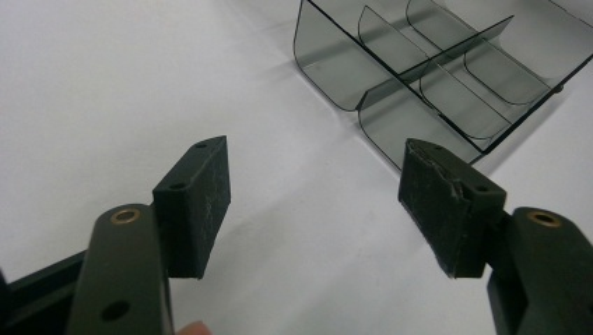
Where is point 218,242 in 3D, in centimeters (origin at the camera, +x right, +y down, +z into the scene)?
(-3.4, 3.3, 13.2)

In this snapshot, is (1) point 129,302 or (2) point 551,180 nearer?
(1) point 129,302

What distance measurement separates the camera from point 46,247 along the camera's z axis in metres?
0.119

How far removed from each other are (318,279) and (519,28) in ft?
0.838

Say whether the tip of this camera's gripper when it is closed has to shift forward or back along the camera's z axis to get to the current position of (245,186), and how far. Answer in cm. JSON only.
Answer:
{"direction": "forward", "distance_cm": 4.0}

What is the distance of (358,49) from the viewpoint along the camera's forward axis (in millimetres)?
149

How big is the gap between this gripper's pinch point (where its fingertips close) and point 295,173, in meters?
0.051

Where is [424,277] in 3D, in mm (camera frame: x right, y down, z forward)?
(60, 52, 142)

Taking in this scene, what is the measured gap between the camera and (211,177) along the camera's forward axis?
9.1 centimetres

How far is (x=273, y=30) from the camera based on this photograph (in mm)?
215

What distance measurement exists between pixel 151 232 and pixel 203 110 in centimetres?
11.0

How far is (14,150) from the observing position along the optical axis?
136 millimetres

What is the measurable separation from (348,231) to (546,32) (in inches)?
8.87

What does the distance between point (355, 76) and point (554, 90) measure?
4.38 inches

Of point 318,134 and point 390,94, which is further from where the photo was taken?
point 318,134

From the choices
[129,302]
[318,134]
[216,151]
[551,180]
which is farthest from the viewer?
[551,180]

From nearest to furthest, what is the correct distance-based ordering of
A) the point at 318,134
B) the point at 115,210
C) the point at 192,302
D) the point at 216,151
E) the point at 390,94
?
the point at 115,210 → the point at 216,151 → the point at 192,302 → the point at 390,94 → the point at 318,134

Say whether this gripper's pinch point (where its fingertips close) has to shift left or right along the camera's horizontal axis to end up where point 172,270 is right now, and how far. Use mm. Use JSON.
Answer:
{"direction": "left", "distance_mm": 37}

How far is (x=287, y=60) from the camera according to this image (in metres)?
0.200

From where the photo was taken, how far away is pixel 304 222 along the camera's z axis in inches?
5.69

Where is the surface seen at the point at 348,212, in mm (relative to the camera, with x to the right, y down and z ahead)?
(26, 23, 152)

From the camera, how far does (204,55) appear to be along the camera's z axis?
7.43 inches

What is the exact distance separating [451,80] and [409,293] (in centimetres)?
15.9

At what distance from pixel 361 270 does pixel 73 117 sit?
15.8 cm

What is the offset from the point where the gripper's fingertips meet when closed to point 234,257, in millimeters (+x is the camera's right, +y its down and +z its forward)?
(-31, 43, 23)

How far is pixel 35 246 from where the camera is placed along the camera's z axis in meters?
0.119

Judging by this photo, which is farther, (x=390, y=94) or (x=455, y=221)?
(x=390, y=94)
